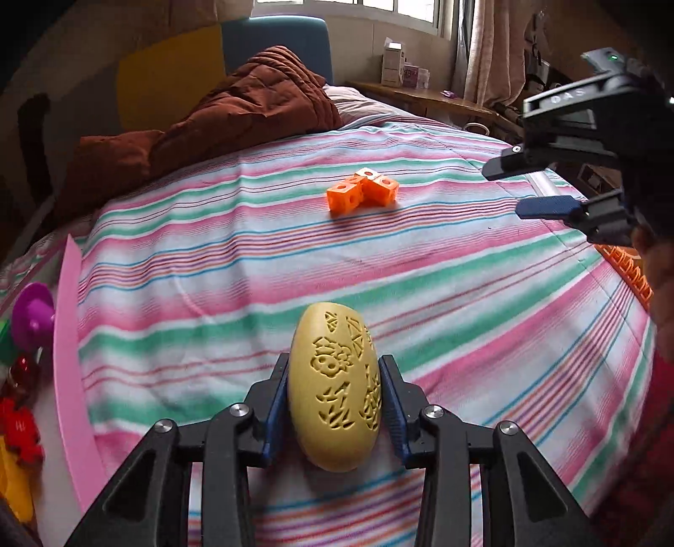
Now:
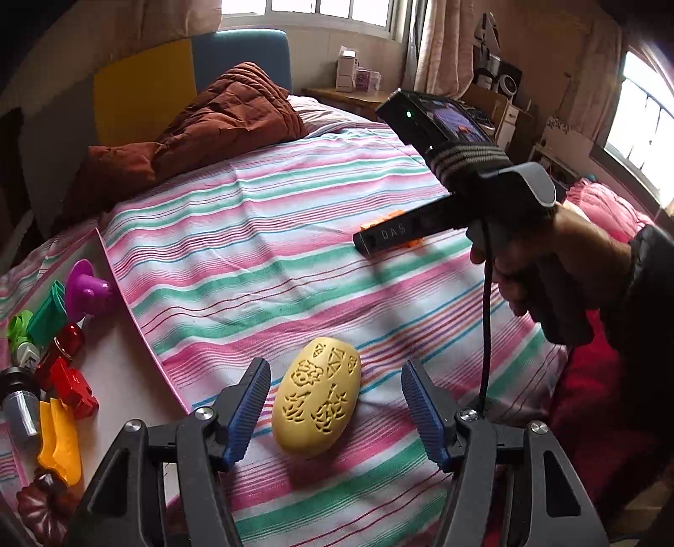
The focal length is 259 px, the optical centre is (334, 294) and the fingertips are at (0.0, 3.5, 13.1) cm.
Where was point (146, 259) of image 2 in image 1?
[103, 283]
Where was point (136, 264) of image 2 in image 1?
[92, 289]
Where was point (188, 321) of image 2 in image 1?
[119, 392]
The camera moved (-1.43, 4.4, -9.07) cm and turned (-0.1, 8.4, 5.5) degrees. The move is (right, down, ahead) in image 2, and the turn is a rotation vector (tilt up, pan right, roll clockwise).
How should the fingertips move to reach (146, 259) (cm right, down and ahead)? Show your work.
Match in image 1: (103, 283)
Lens distortion: too large to triangulate
Depth ≈ 20.3 cm
Right of the camera ≈ -18.4 cm
Down from the camera ≈ -3.5 cm
From the fingertips = (right, down, depth) - fingertips = (-18.4, -3.5, 20.3) - (0.0, 3.5, 13.1) = (-18.4, -7.0, 7.2) cm
If I closed now, would that point be between the fingertips? no
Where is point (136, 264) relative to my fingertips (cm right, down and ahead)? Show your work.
Match in image 1: (92, 289)
Lens distortion: too large to triangulate
Depth ≈ 19.8 cm
Right of the camera ≈ -19.4 cm
Down from the camera ≈ -3.0 cm
From the fingertips = (right, down, depth) - fingertips = (-19.4, -3.0, 19.8) - (0.0, 3.5, 13.1) = (-19.4, -6.5, 6.7) cm
If I closed now, would that point be between the fingertips? no
